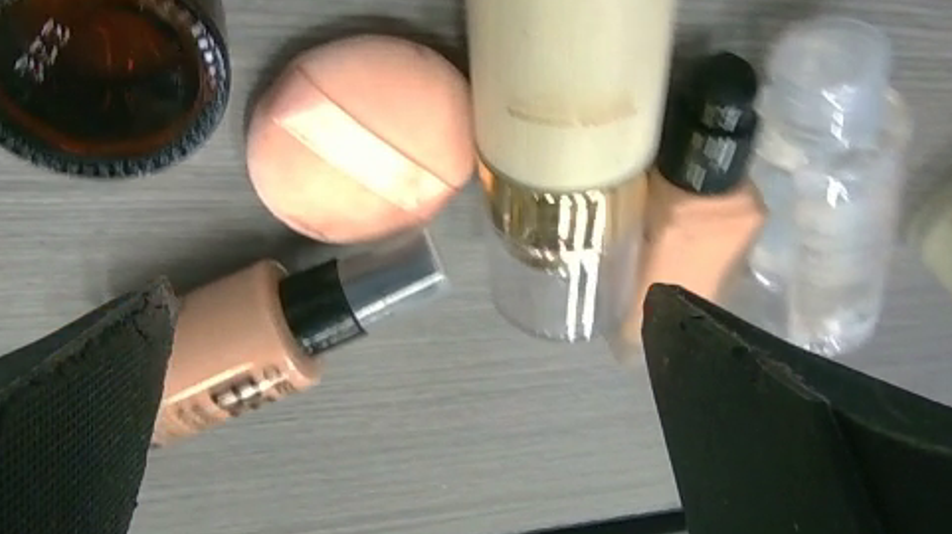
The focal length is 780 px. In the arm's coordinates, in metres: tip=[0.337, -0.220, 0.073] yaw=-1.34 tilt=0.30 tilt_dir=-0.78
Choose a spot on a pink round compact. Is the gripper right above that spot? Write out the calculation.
Pink round compact: at (359, 137)
Going straight down, the gripper lands at: (365, 147)
Error right in the image ≈ -0.001 m
Error up in the image ≈ 0.003 m
Image right, in the arm's axes = (cos(yaw), sin(yaw)) = (cos(-1.34), sin(-1.34)) = (0.229, -0.973)
Image up, in the arm's axes = (-sin(yaw), cos(yaw)) = (0.973, 0.229)
Move = error right × image right + error up × image up = -0.001 × (0.229, -0.973) + 0.003 × (0.973, 0.229) = (0.003, 0.002) m
New position = tip + move = (0.337, -0.220) + (0.003, 0.002) = (0.340, -0.218) m
Distance to move = √(0.003² + 0.002²) = 0.004 m
Lined up (within 0.02 m)? 0.004 < 0.02, so yes
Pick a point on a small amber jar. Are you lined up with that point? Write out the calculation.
Small amber jar: at (86, 46)
Going straight down, the gripper lands at: (365, 147)
Error right in the image ≈ -0.050 m
Error up in the image ≈ 0.045 m
Image right, in the arm's axes = (cos(yaw), sin(yaw)) = (cos(-1.34), sin(-1.34)) = (0.229, -0.973)
Image up, in the arm's axes = (-sin(yaw), cos(yaw)) = (0.973, 0.229)
Move = error right × image right + error up × image up = -0.050 × (0.229, -0.973) + 0.045 × (0.973, 0.229) = (0.032, 0.059) m
New position = tip + move = (0.337, -0.220) + (0.032, 0.059) = (0.369, -0.161) m
Distance to move = √(0.032² + 0.059²) = 0.067 m
Lined up (within 0.02 m)? 0.067 ≥ 0.02, so no
